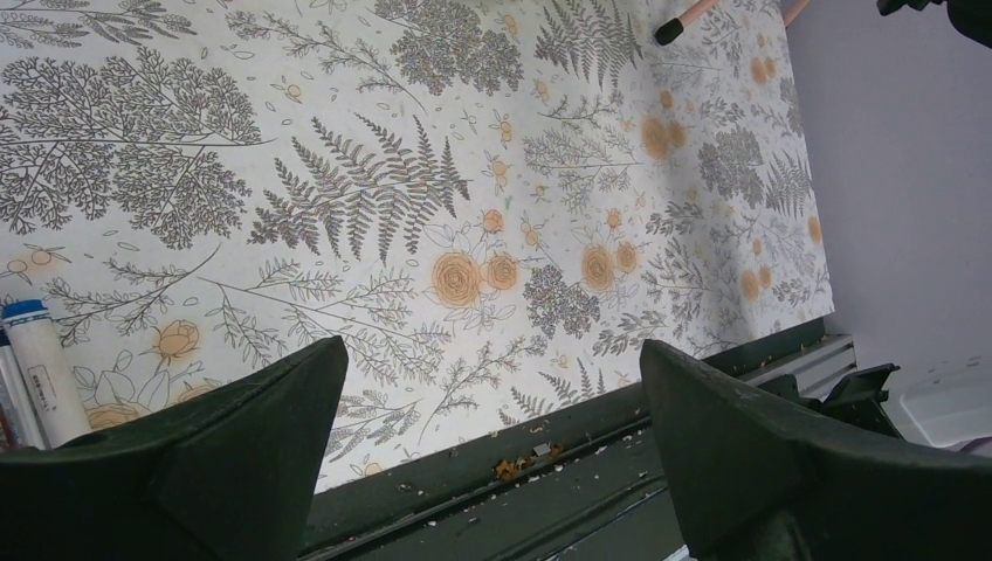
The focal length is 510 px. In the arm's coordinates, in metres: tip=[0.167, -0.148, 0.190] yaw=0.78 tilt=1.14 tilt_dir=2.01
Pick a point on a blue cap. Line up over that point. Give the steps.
Blue cap: at (23, 309)
Where the gripper would land: (312, 355)
Error right in the picture ≈ -0.127 m
Error up in the picture ≈ 0.018 m
Picture right, in the arm's axes = (cos(yaw), sin(yaw)) = (cos(0.78), sin(0.78)) = (0.711, 0.703)
Picture up, in the arm's axes = (-sin(yaw), cos(yaw)) = (-0.703, 0.711)
Move = error right × picture right + error up × picture up = -0.127 × (0.711, 0.703) + 0.018 × (-0.703, 0.711) = (-0.103, -0.076) m
New position = tip + move = (0.167, -0.148) + (-0.103, -0.076) = (0.064, -0.224) m
Distance to move = √((-0.103)² + (-0.076)²) = 0.128 m
Lined up to begin with (within 0.02 m)? 0.128 ≥ 0.02, so no
